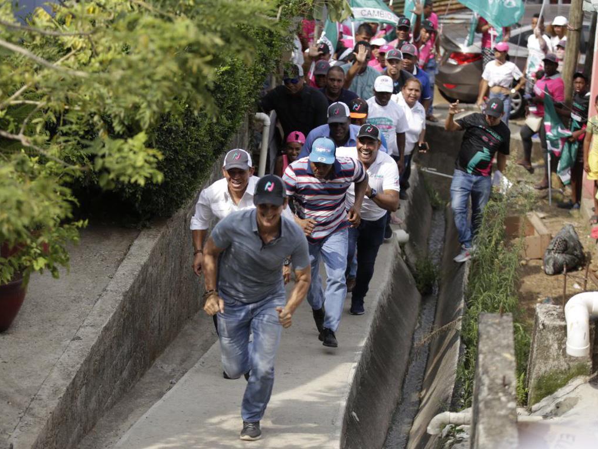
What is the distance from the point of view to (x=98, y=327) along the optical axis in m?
13.3

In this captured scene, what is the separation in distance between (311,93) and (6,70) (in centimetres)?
1267

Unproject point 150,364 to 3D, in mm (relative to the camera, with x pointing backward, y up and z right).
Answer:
(-15735, -1117, -1185)

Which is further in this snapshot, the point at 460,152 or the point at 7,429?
the point at 460,152

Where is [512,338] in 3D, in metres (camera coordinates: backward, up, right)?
(-11.19, -0.65, 1.21)

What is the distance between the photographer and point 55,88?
26.1 ft

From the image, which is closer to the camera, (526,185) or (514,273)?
(514,273)

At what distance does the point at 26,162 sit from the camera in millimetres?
7895

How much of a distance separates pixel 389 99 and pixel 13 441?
36.4 ft

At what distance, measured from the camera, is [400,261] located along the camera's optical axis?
22.5m

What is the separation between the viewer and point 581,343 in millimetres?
13608

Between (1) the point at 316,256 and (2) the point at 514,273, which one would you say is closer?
(1) the point at 316,256

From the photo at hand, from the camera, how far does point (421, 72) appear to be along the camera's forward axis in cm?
2608

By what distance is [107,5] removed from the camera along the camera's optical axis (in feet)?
27.9

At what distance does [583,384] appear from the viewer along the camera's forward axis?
1417cm

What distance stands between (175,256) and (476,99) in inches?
789

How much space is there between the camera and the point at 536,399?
14514 mm

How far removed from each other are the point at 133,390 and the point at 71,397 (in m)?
2.62

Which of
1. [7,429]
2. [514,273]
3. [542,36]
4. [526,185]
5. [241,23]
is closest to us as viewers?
[241,23]

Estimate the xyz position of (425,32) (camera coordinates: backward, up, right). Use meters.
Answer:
(-32.09, 3.13, 2.07)

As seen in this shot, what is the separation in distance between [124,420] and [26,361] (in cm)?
111

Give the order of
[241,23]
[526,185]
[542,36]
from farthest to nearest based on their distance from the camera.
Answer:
1. [542,36]
2. [526,185]
3. [241,23]

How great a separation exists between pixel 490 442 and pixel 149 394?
5795mm
